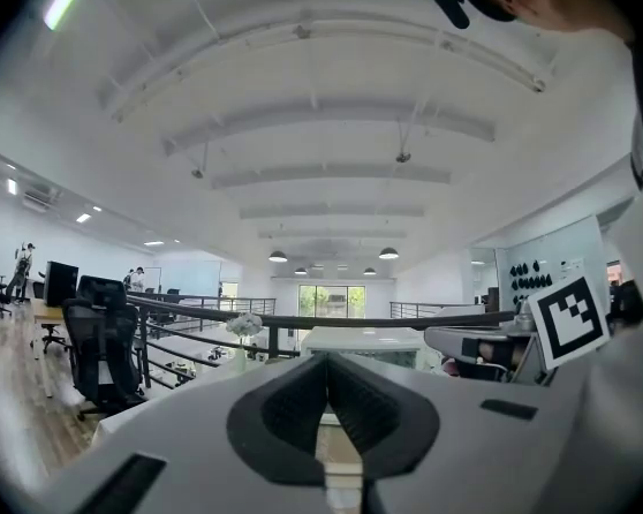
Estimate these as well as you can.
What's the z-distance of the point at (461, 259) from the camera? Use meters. 3.265 meters
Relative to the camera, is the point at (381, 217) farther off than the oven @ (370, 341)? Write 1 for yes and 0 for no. 1
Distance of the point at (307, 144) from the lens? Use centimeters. 276.4 centimeters
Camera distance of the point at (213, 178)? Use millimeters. 3460 millimeters
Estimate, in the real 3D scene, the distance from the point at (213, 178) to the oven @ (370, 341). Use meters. 4.499 meters
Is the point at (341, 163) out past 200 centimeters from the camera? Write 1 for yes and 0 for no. 1
